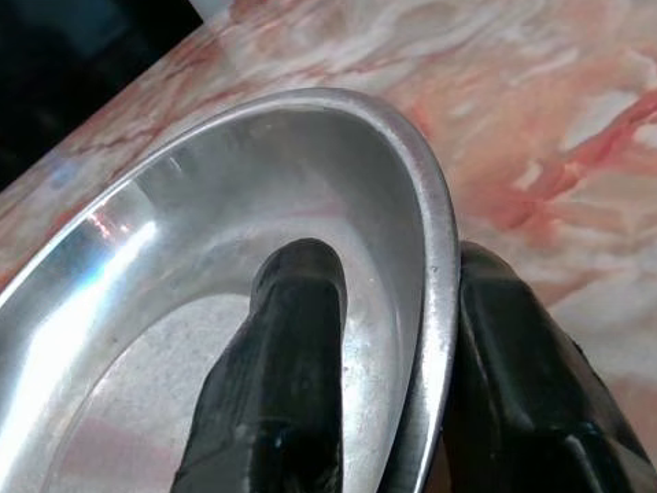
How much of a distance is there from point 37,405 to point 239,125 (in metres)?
0.126

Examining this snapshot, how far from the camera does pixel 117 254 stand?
0.215 m

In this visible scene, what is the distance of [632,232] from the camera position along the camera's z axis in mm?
165

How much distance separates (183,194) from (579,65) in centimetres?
17.7

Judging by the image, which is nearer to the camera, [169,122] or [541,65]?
[541,65]

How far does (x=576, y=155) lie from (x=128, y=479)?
185 millimetres

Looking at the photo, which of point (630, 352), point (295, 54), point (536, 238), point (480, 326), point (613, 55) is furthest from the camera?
point (295, 54)

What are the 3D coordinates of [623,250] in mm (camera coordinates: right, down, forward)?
(87, 1, 163)

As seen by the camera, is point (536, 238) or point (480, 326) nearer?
point (480, 326)

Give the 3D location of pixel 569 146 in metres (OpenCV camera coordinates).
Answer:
(0.090, -0.037, 0.208)

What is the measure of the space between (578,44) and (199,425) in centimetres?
25.5

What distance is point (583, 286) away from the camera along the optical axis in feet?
0.527

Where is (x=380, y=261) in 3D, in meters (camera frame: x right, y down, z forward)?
(0.013, 0.004, 0.138)

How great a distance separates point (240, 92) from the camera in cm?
47.6

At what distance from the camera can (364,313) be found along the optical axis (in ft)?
0.450

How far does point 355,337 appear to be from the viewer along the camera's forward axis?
135 mm

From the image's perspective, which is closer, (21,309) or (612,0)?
(21,309)

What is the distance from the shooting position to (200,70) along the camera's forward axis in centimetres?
61.9

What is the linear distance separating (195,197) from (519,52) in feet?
0.581

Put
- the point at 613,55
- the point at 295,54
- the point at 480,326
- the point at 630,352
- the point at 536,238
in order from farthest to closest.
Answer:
the point at 295,54
the point at 613,55
the point at 536,238
the point at 630,352
the point at 480,326

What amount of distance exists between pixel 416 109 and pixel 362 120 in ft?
0.536

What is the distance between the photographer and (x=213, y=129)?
191mm

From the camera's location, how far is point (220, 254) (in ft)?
0.645
